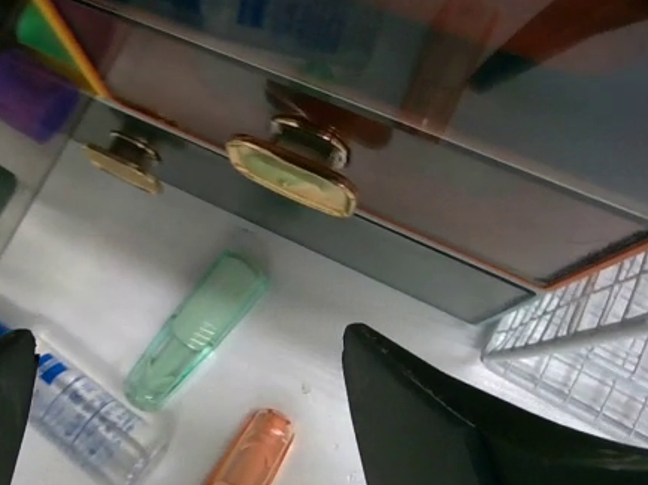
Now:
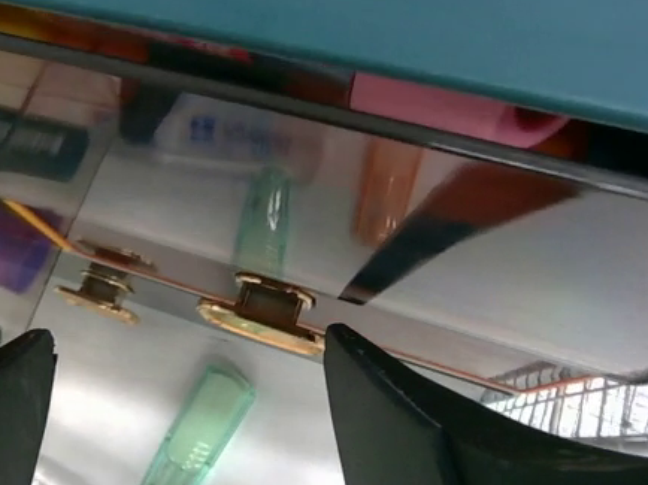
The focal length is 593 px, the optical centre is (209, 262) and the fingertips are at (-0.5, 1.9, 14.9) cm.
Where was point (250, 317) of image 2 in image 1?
[281, 155]
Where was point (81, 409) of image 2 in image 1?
[91, 278]
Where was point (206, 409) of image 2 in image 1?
[217, 291]
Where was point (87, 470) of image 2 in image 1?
[89, 337]
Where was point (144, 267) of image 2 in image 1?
[176, 129]
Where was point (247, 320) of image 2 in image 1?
[277, 163]
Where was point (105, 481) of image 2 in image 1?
[105, 349]
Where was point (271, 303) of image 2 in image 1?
[305, 150]
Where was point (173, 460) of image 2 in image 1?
[177, 336]
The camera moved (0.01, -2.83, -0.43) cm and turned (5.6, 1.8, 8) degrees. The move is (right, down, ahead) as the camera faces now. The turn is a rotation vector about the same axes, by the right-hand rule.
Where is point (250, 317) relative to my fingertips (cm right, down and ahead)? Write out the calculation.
Match in image 1: (281, 155)
Lens distortion: small
Without the rotation = (281, 155) rotated by (-5.6, -1.8, -8) degrees = (250, 207)
Parallax in y = 207 - 317 = -110 px
Pixels from centre = 207 - 262 = -55 px
Depth = (focal length * move down - pixels from centre * move ahead) / parallax = (593 * (-2.83) - (-55) * (-0.43)) / (-110) = (-1678.19 - 23.65) / (-110) = -1701.84 / (-110) = 15.5 cm
Right of the camera = (x - centre x) * depth / focal length = (250 - 209) * 15.5 / 593 = 1.1 cm
Down from the camera = (y - centre y) * depth / focal length = (317 - 262) * 15.5 / 593 = 1.4 cm
From the fingertips = (right, down, depth) - fingertips = (1.1, 1.4, 15.5) - (-0.5, 1.9, 14.9) = (1.6, -0.5, 0.6) cm
Between the fingers? maybe
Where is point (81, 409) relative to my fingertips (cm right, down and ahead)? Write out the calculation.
Match in image 1: (91, 278)
Lens distortion: small
Without the rotation = (91, 278) rotated by (-5.6, -1.8, -8) degrees = (78, 354)
Parallax in y = 354 - 409 = -55 px
Pixels from centre = 354 - 262 = 92 px
Depth = (focal length * move down - pixels from centre * move ahead) / parallax = (593 * (-2.83) - 92 * (-0.43)) / (-55) = (-1678.19 - (-39.56)) / (-55) = -1638.63 / (-55) = 29.8 cm
Right of the camera = (x - centre x) * depth / focal length = (81 - 209) * 29.8 / 593 = -6.4 cm
Down from the camera = (y - centre y) * depth / focal length = (409 - 262) * 29.8 / 593 = 7.4 cm
From the fingertips = (right, down, depth) - fingertips = (-6.4, 7.4, 29.8) - (-0.5, 1.9, 14.9) = (-5.9, 5.5, 14.9) cm
Between the fingers? no
